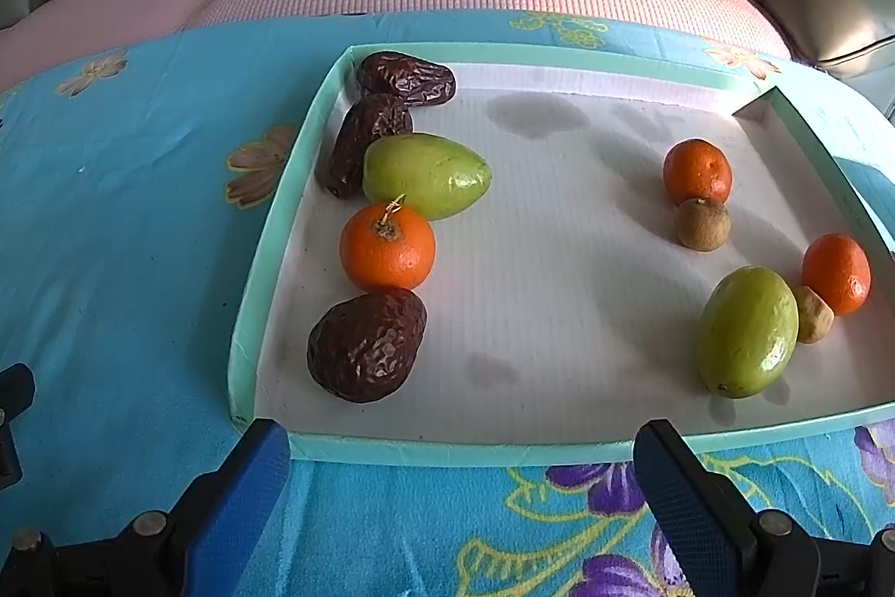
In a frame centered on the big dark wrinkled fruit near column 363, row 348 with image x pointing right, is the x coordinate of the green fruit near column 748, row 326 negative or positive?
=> positive
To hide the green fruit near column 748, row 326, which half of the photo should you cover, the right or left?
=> right
